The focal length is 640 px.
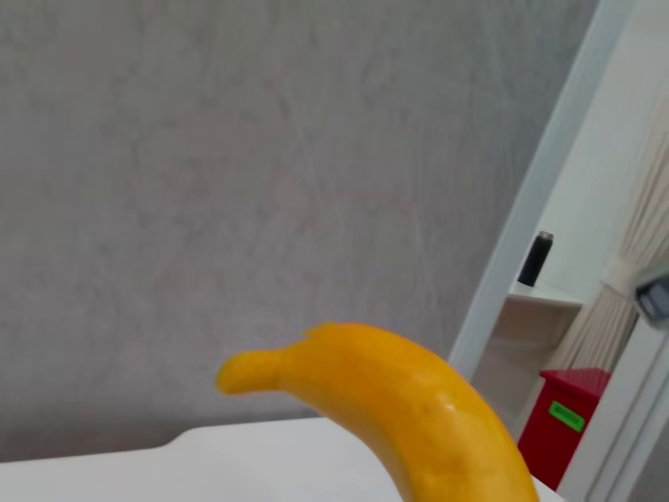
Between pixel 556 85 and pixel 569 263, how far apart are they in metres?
1.555

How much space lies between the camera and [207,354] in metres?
0.585

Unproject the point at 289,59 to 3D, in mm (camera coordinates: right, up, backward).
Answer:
(-31, 157, -514)

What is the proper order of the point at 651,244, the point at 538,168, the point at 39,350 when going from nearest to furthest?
the point at 39,350 → the point at 538,168 → the point at 651,244

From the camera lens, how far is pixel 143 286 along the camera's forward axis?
1.699ft

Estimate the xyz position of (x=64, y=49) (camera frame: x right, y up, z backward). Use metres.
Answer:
(-0.170, 0.132, -0.415)

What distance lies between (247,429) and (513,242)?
408 millimetres

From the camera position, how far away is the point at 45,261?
46.3 cm

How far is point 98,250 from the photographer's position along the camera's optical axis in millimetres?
483

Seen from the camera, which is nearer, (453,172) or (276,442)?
(276,442)

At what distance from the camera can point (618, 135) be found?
81.74 inches

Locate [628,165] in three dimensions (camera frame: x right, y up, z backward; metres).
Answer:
(0.951, 0.279, -2.031)

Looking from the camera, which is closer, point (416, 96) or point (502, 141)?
point (416, 96)

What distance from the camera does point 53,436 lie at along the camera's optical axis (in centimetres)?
52.4

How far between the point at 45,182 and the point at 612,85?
2080 mm

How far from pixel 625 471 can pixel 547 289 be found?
823 mm

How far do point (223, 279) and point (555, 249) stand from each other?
188.5 centimetres

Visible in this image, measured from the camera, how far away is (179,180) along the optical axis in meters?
0.499

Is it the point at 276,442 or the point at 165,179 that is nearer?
the point at 165,179

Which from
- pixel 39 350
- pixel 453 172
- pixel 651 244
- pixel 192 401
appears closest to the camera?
pixel 39 350

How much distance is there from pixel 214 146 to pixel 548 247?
1787mm

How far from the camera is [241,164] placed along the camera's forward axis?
527 millimetres

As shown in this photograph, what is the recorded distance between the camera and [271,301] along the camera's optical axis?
0.606 m
